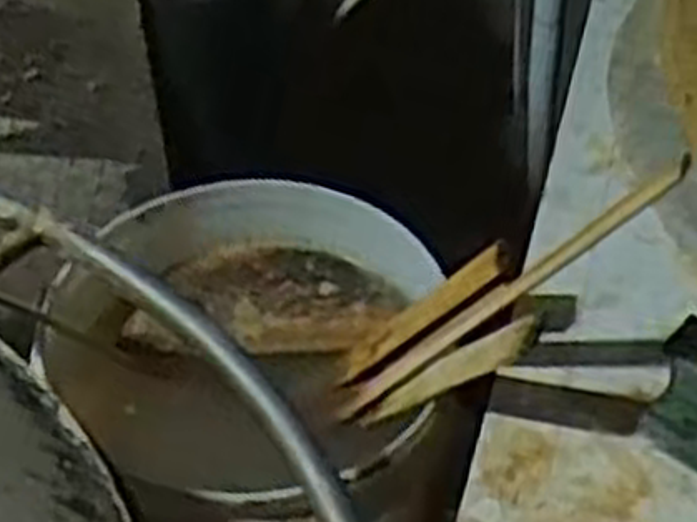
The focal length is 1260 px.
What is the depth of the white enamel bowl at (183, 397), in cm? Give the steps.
Opposite edges: (51, 281), (438, 281)
True span ≈ 27.7 cm
Span in the image = 438 - 51 = 387 px
Distance = focal length * true span / span in the image = 1260 * 27.7 / 387 = 90.2 cm
